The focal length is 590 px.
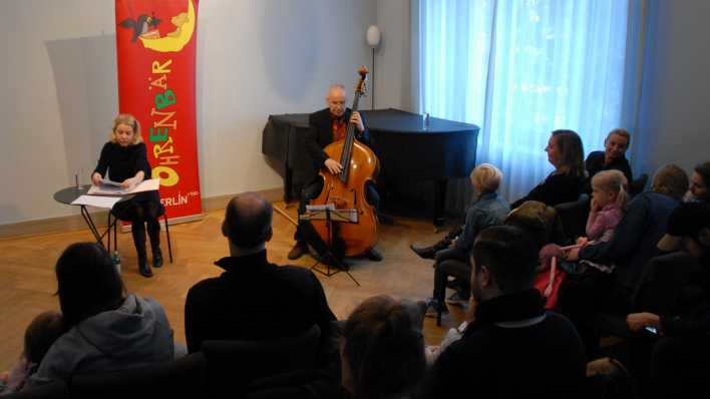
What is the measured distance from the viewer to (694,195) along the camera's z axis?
267cm

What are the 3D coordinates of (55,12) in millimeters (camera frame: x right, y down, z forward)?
(-2274, -1421, 4508)

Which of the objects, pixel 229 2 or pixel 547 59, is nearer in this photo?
pixel 547 59

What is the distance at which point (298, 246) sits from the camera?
4371 millimetres

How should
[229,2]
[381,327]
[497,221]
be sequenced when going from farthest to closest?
[229,2]
[497,221]
[381,327]

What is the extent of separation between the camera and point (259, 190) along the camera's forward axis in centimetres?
570

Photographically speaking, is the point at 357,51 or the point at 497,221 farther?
the point at 357,51

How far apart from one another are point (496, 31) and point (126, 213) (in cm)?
306

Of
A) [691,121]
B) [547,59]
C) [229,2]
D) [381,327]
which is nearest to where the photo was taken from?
[381,327]

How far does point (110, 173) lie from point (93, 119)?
0.96m

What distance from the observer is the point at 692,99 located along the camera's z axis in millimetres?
3510

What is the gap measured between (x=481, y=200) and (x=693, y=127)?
4.86ft

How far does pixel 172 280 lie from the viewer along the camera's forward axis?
3.95 metres

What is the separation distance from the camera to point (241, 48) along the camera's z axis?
5.28 meters

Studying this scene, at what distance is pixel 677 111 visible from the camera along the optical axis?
3592 millimetres

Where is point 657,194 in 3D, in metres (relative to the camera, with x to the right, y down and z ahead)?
(1.33, -0.02, 2.62)

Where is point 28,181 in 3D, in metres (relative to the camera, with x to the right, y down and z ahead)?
(-2.57, -0.14, 4.66)

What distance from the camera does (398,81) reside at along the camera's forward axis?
18.9 ft

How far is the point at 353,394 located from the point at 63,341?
924 millimetres

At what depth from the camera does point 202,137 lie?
5.28m

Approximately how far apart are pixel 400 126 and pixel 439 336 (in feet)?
6.65

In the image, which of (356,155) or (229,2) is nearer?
(356,155)

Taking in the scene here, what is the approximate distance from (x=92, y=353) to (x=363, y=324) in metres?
0.88
